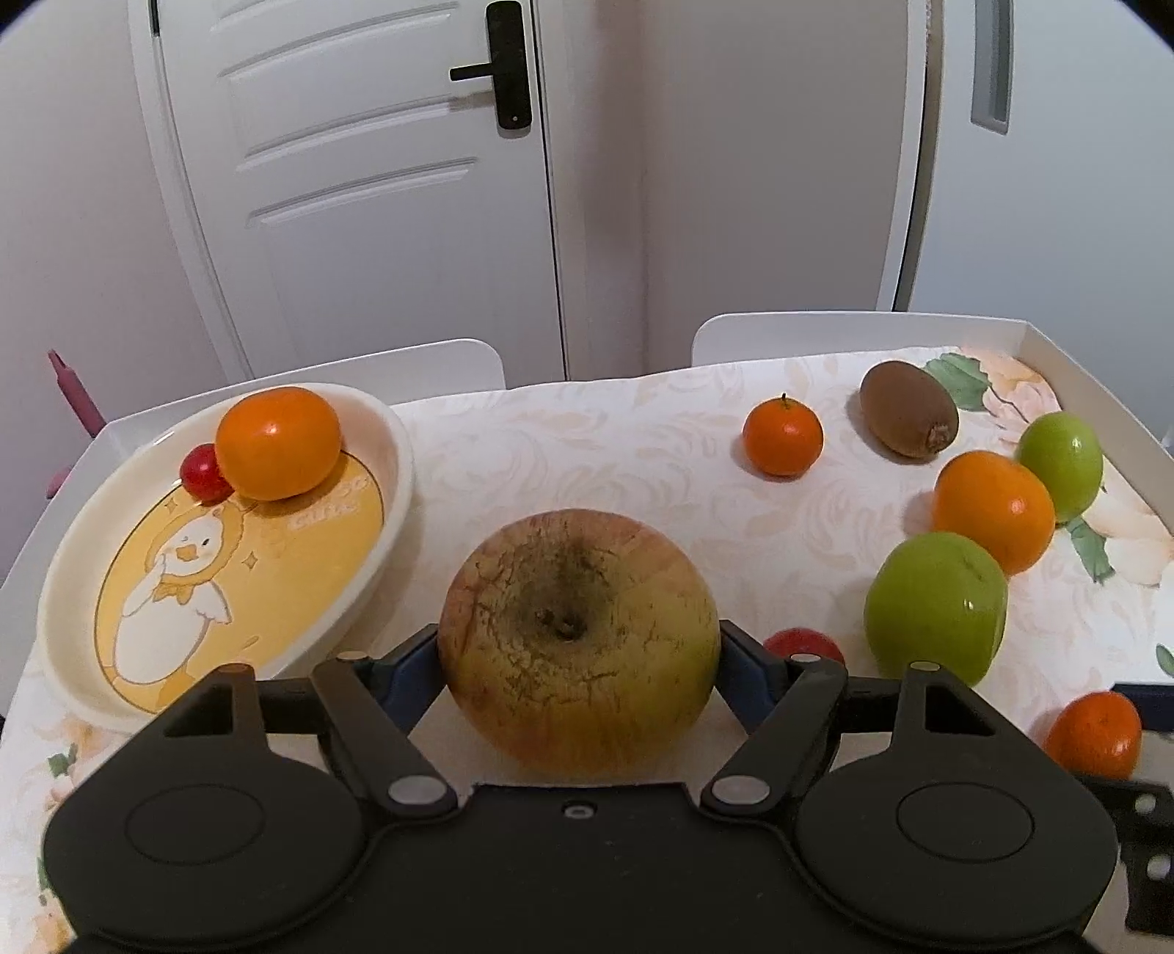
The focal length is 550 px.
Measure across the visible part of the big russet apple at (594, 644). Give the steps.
Actual size ≈ 6.6 cm
Edge pixels: (438, 639), (719, 648)
Size in pixels = sqrt((719 - 438)^2 + (648 - 639)^2) = 281 px
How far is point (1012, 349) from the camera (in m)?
0.295
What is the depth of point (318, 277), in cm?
99.4
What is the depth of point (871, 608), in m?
0.154
